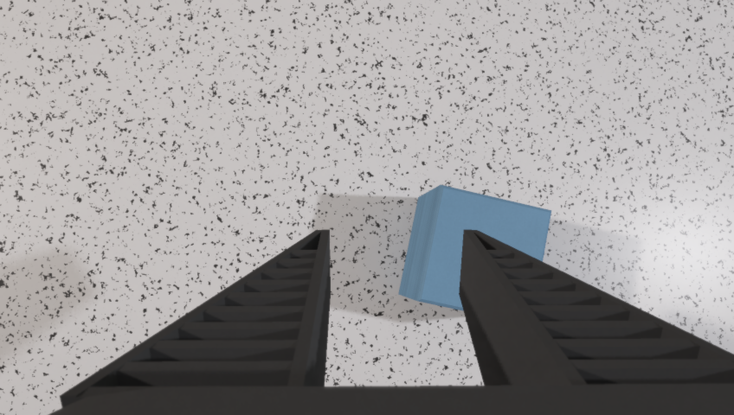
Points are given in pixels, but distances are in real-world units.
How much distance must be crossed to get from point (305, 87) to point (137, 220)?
9.3 cm

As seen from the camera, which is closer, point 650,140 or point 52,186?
point 52,186

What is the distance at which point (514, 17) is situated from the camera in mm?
266

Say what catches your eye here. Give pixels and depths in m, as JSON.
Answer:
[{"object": "block", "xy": [445, 239], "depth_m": 0.207}]

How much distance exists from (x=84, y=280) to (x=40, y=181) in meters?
0.046

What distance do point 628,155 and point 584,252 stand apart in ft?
0.171

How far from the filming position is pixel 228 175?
244 mm

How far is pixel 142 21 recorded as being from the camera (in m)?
0.247

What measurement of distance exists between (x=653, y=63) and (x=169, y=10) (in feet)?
0.750

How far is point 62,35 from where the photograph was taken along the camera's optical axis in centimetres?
24.2

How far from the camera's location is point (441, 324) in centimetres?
24.8

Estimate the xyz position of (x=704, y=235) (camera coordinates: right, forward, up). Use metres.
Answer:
(0.160, 0.266, -0.013)

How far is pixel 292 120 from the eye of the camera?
0.250 m

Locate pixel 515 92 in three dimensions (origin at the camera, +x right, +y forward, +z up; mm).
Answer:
(70, 263, 54)

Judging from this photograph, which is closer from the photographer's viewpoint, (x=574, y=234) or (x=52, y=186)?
(x=52, y=186)

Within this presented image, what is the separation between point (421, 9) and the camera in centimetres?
26.2

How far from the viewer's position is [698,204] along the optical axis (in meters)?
0.267
